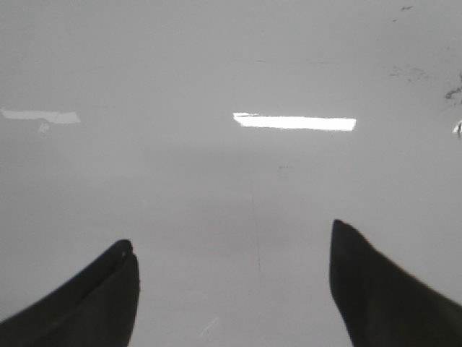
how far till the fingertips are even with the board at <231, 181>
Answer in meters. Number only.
0.218
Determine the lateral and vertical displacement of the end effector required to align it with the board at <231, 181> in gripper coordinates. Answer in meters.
left by 0.002 / down by 0.065
